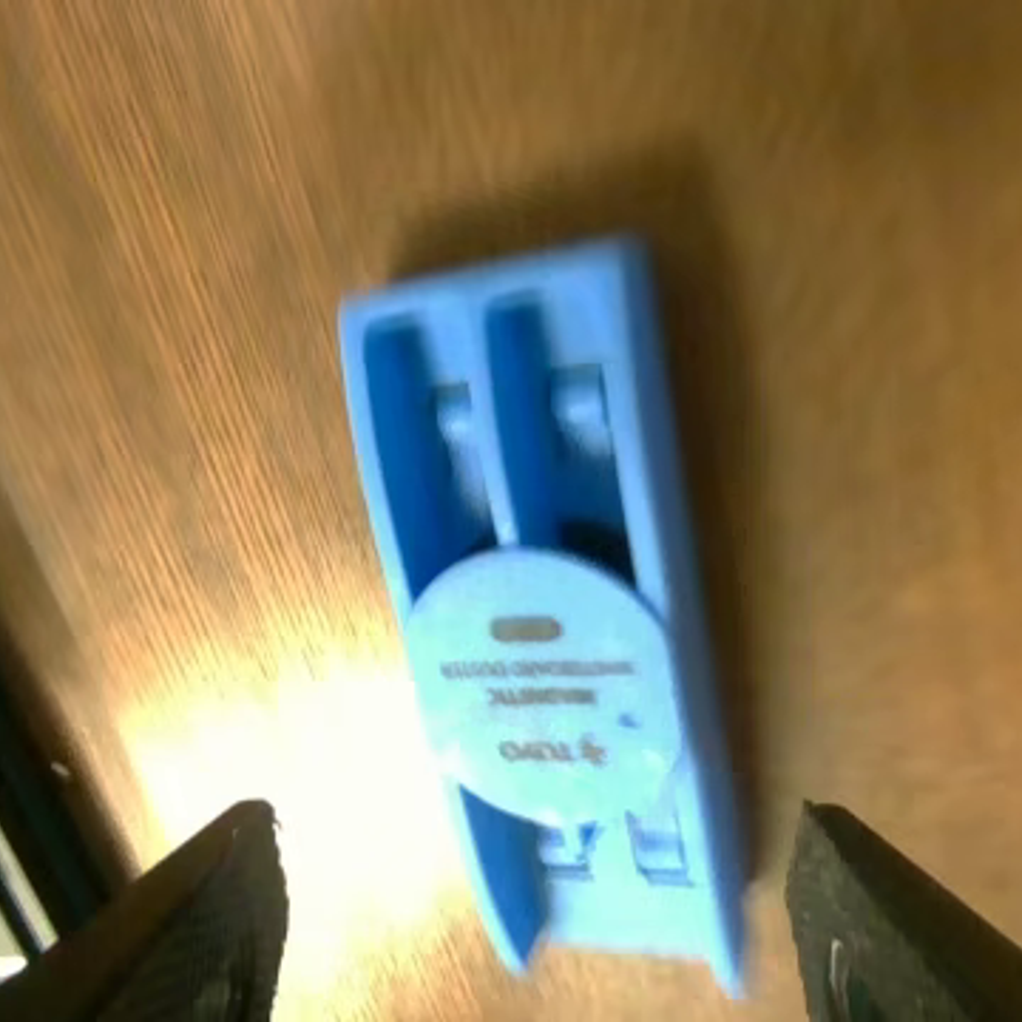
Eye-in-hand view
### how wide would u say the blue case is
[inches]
2.1

